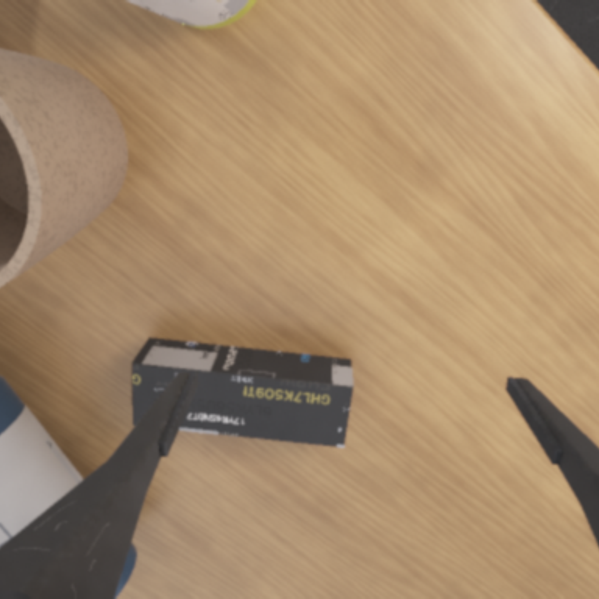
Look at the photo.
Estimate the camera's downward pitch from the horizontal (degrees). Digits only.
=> 68
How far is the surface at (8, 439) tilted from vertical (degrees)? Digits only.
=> 16
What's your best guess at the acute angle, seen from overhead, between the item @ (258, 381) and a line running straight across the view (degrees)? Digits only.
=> 6
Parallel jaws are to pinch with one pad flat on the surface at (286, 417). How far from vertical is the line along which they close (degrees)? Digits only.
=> 0
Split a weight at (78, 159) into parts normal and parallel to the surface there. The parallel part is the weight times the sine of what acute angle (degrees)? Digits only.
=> 88
